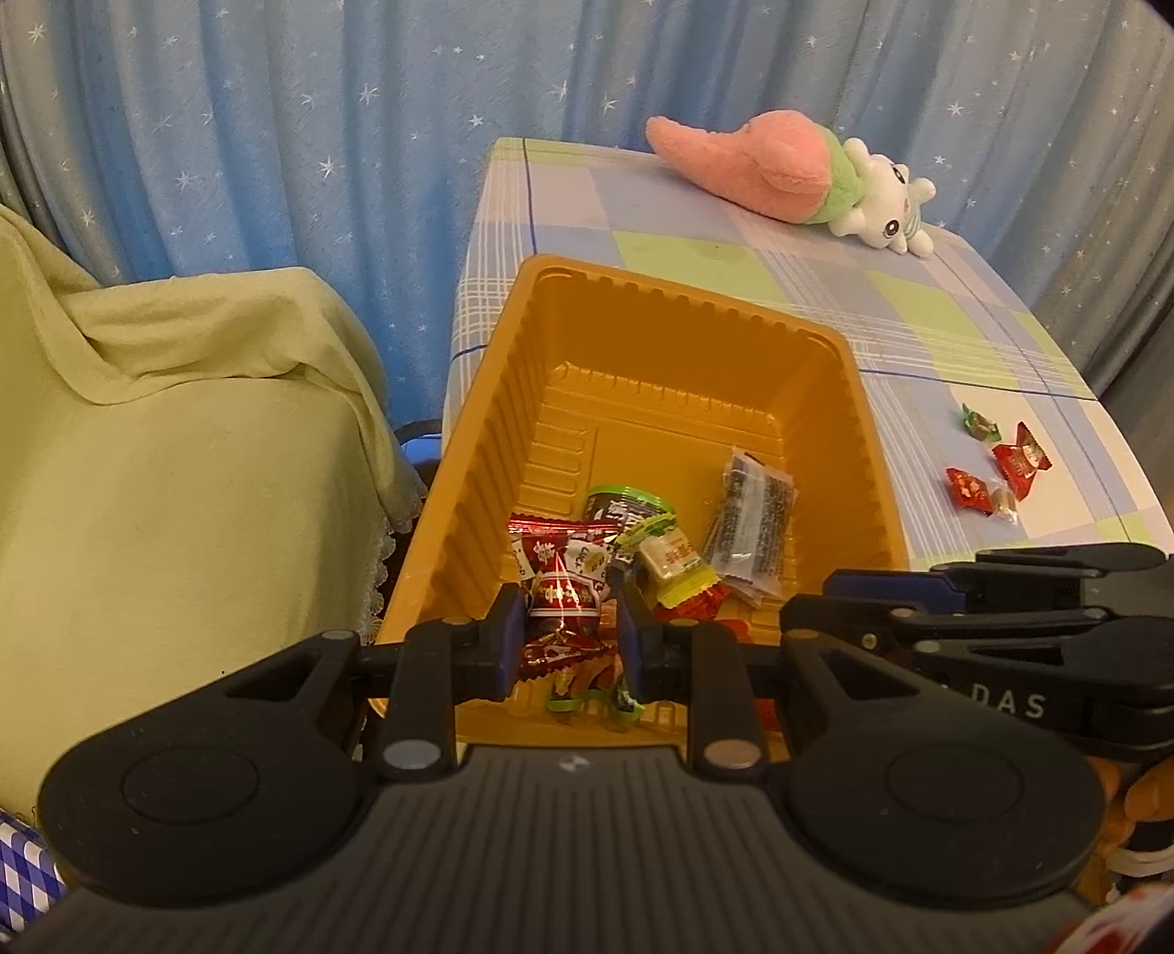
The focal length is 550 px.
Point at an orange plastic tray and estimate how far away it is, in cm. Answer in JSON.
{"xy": [609, 376], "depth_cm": 35.2}
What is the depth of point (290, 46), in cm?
48.3
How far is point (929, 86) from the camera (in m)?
0.575
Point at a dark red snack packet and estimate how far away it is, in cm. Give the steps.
Position in the image: (564, 558)
Edge pixels: (557, 670), (564, 520)
Size in the image = sqrt((564 - 557)^2 + (670 - 520)^2) = 150 px
True size ≈ 4.5 cm
Depth = focal length * true size / size in the image = 550 * 4.5 / 150 = 16.5 cm
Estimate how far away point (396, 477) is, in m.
0.904
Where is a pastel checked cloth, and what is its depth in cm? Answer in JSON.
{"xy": [939, 332], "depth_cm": 47.8}
